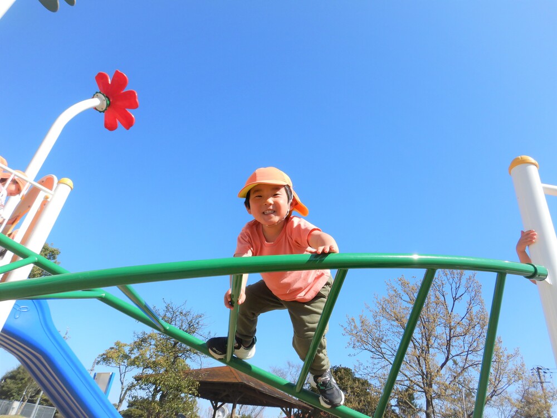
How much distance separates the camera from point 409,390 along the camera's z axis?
11367mm

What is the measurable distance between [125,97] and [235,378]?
9759 mm

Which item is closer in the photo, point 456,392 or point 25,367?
point 25,367

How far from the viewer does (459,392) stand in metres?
10.7

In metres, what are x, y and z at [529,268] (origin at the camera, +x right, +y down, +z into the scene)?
(0.77, 0.18, 1.15)

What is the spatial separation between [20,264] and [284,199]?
0.94m

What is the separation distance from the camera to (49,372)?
2709 mm

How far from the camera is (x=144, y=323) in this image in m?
1.58

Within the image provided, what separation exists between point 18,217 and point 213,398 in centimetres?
1114

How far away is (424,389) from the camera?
11031 millimetres

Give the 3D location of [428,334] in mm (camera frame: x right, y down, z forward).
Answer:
(4569, 3806, 11328)

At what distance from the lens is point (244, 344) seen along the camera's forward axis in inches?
61.1

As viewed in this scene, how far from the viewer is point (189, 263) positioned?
0.82m

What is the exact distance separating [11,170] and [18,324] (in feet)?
3.52

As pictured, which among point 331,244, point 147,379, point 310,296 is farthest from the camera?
point 147,379

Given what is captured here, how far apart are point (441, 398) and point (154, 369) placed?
27.4ft

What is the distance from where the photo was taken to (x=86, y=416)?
279 cm

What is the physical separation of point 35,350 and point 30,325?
18cm

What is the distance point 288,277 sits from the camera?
1.38 m

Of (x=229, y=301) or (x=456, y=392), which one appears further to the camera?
(x=456, y=392)

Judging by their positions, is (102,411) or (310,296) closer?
(310,296)

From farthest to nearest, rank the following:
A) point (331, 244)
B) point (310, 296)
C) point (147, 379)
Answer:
point (147, 379)
point (310, 296)
point (331, 244)

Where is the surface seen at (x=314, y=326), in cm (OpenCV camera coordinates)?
(13, 44, 139)
